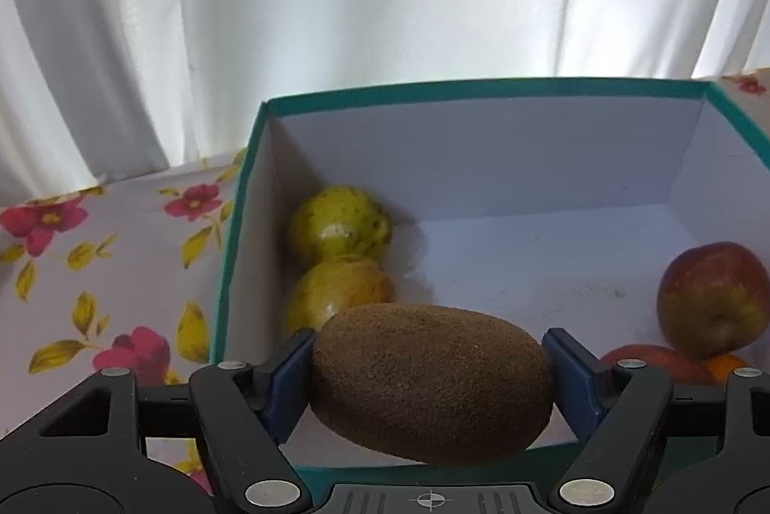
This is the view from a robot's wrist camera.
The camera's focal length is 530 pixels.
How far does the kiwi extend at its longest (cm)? 5.8 centimeters
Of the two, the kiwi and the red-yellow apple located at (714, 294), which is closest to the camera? the kiwi
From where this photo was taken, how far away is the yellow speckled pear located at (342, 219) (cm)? 29.2 centimeters
